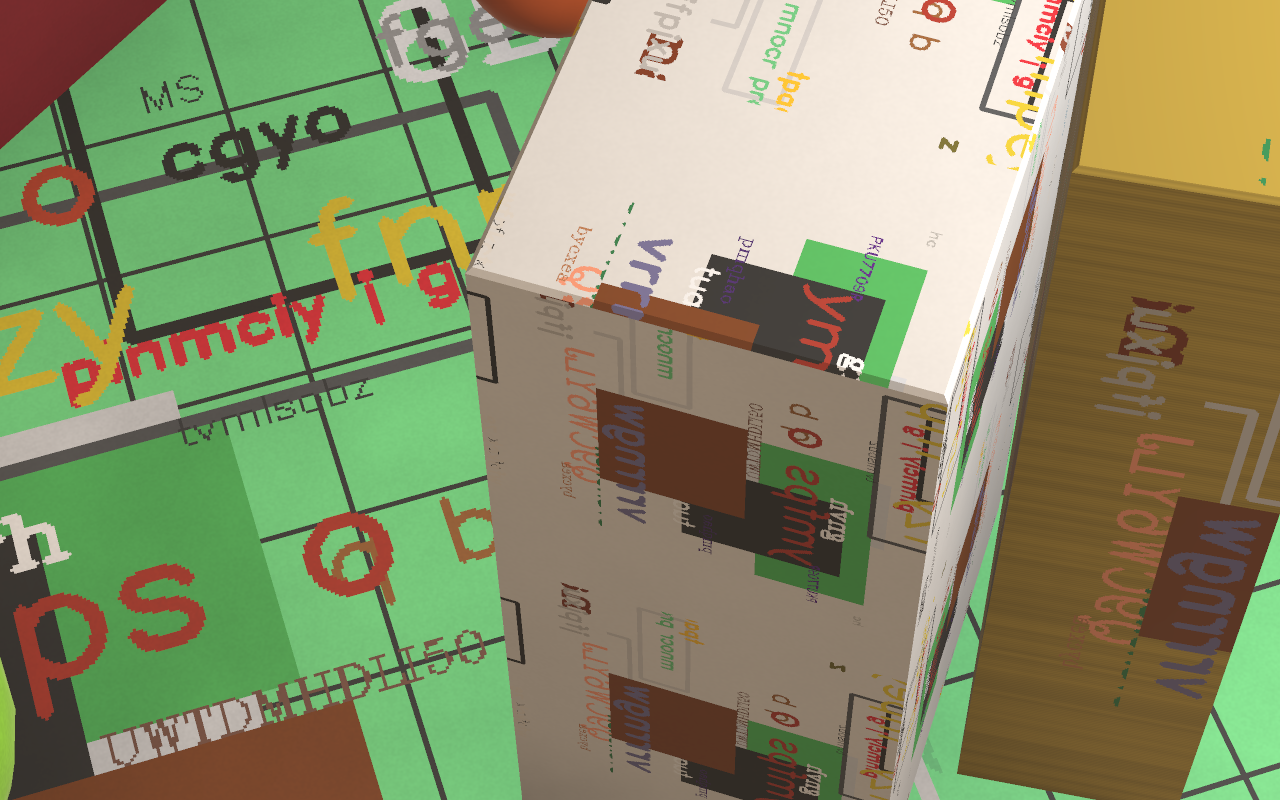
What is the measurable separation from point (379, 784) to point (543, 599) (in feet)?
0.293

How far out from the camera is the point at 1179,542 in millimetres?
438

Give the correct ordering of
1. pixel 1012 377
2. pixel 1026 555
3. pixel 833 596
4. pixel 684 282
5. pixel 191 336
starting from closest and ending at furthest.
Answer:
pixel 684 282 < pixel 833 596 < pixel 1026 555 < pixel 1012 377 < pixel 191 336

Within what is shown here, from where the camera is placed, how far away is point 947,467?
39.4 cm

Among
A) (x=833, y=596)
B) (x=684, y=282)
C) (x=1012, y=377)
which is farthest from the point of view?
(x=1012, y=377)

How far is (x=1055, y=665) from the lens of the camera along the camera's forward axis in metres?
0.479

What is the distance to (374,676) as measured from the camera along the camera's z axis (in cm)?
53.4

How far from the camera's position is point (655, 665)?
1.491 feet

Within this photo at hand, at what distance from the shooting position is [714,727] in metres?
0.466

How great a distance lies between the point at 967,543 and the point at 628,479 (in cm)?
9.6

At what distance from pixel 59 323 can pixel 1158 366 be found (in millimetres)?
261

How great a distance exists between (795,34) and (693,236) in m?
0.038

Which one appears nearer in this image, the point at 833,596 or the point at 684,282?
the point at 684,282

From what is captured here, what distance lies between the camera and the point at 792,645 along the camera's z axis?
0.434 meters

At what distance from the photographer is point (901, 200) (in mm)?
383

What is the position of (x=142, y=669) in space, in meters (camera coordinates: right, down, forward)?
(-0.094, 0.051, 0.535)

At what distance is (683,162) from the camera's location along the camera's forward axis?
1.268ft

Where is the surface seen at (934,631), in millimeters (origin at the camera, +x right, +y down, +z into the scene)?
(48, 38, 462)

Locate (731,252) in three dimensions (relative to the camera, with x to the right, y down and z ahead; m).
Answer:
(0.012, -0.020, 0.378)

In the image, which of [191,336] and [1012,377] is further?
[191,336]

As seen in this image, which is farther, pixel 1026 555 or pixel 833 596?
pixel 1026 555

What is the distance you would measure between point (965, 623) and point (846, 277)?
0.176 meters

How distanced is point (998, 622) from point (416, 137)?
0.193m
